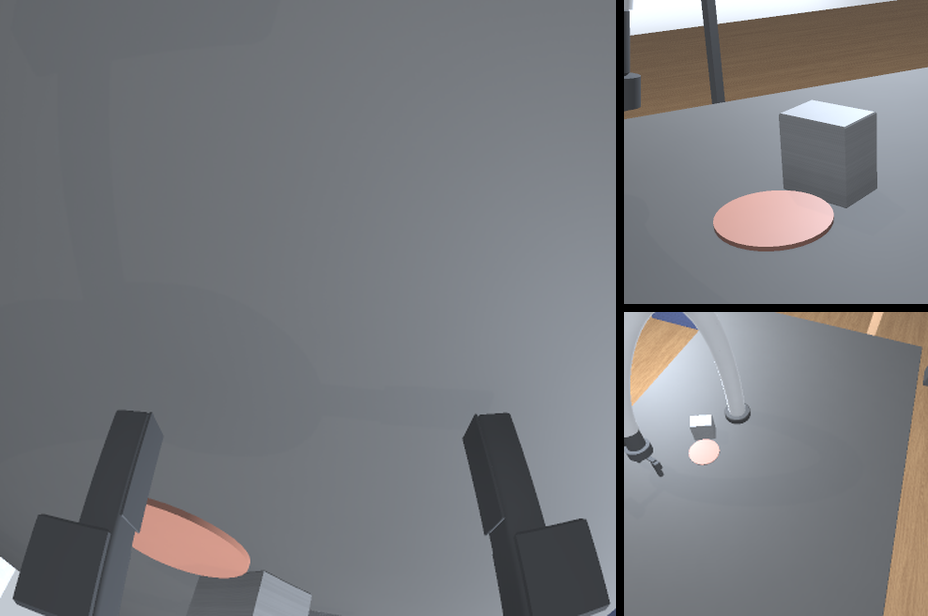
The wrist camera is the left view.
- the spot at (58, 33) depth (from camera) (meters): 0.075
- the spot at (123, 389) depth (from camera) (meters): 0.139
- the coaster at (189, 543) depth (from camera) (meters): 0.200
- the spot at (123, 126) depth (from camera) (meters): 0.088
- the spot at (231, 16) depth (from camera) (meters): 0.071
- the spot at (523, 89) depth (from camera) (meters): 0.069
